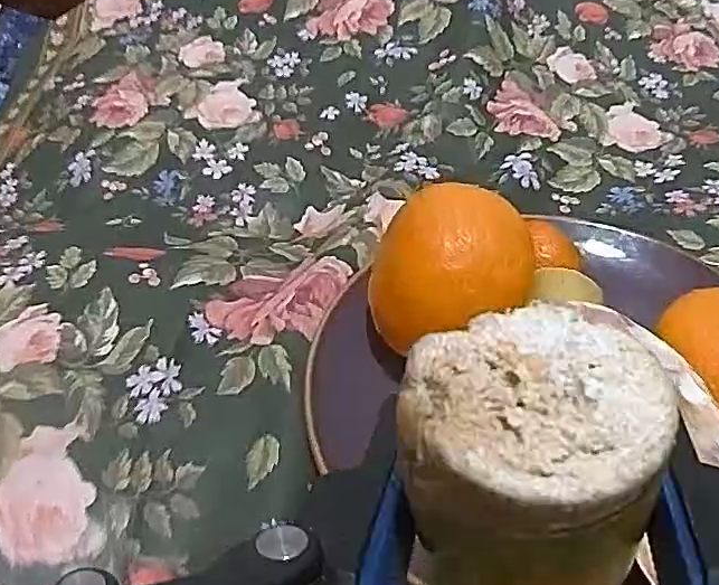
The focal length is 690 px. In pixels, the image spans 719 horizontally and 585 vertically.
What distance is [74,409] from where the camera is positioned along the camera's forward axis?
22.3 cm

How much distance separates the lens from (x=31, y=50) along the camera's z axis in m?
0.506

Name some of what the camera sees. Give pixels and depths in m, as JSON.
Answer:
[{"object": "yellow-green stalk", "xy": [533, 470], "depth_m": 0.081}, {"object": "plate", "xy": [343, 403], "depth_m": 0.232}]

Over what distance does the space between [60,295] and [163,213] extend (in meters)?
0.096

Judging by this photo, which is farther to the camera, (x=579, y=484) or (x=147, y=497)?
(x=147, y=497)

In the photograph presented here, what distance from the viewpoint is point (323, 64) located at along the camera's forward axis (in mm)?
429

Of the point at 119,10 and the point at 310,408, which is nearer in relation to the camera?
the point at 310,408

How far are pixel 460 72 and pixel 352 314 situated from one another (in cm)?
20.6

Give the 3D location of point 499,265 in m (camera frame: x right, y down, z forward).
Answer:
(0.045, -0.009, 0.220)

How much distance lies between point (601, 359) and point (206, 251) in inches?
9.07

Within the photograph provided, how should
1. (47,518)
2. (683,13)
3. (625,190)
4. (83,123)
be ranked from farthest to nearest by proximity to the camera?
(683,13) > (83,123) > (625,190) > (47,518)

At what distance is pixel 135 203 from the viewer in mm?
349

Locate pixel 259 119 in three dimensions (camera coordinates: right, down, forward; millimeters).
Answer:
(-60, -98, 390)

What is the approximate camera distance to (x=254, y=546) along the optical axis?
82 mm

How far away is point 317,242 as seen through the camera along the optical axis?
12.28 inches

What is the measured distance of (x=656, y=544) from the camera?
8.6 centimetres

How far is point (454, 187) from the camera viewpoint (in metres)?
0.232

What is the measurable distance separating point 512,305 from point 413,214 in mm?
45
